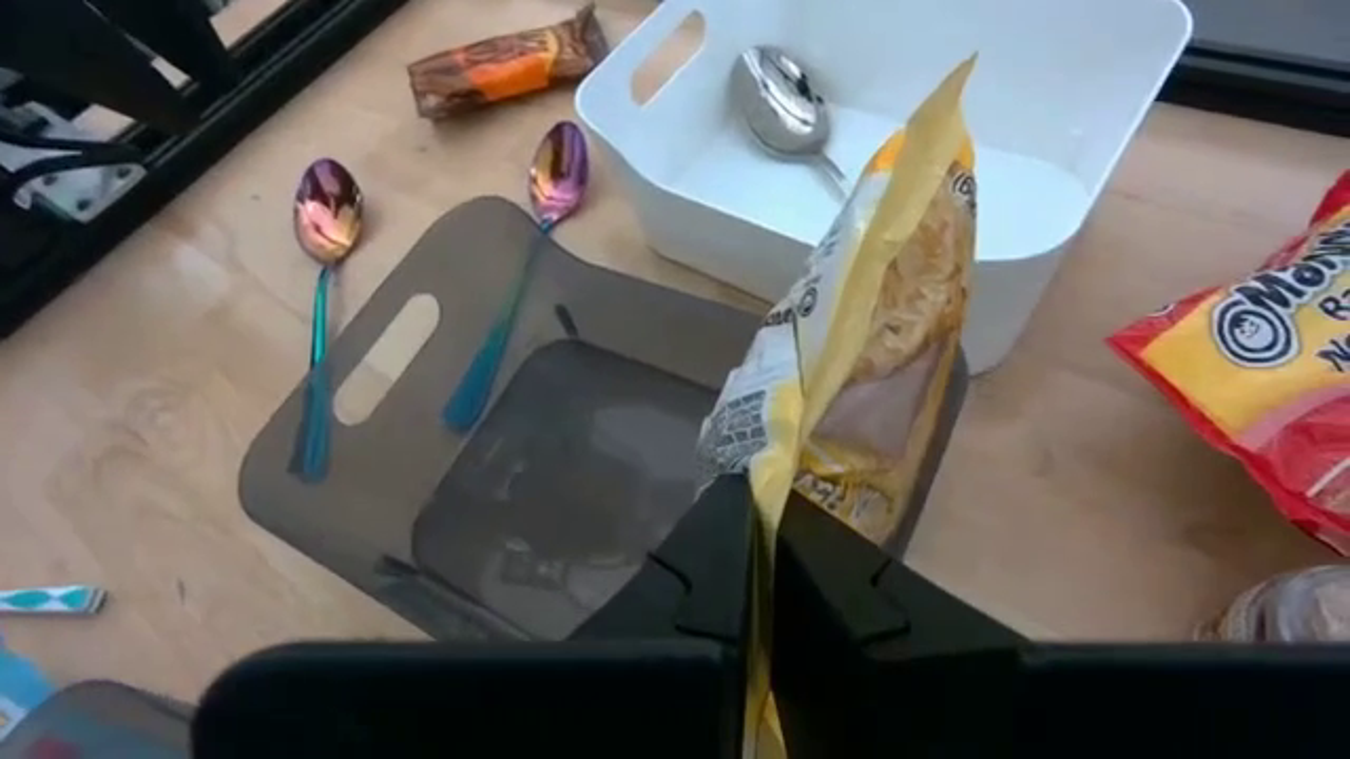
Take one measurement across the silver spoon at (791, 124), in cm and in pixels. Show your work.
Physical size: about 7.0 cm
Edge pixels: (745, 51), (821, 170)
Apparent size = sqrt((821 - 745)^2 + (170 - 51)^2) = 141 px
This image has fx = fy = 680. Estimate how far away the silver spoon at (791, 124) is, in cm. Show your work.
Depth = focal length * physical size / apparent size = 680 * 7.0 / 141 = 33.8 cm
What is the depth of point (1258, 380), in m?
0.19
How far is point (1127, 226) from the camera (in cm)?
28.5
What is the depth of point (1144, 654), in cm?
3.4
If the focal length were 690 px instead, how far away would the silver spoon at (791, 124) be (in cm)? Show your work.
Depth = focal length * physical size / apparent size = 690 * 7.0 / 141 = 34.3 cm
